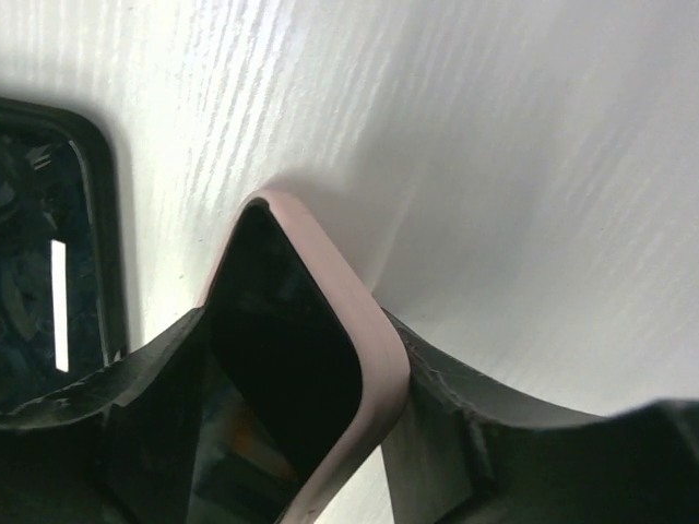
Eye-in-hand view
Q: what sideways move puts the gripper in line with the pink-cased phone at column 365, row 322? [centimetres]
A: right 1.7 centimetres
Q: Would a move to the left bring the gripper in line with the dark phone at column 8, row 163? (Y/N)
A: Y
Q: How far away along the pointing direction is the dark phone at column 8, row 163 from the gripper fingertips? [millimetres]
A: ~40 millimetres
